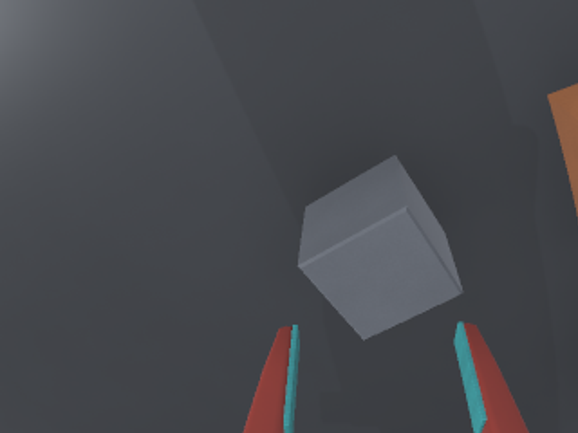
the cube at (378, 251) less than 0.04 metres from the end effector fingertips Yes.
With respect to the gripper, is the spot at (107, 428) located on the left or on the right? left
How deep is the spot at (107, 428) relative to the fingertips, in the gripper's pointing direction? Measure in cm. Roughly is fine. 4
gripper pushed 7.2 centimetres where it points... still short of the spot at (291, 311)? No.
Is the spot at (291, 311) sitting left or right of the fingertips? left
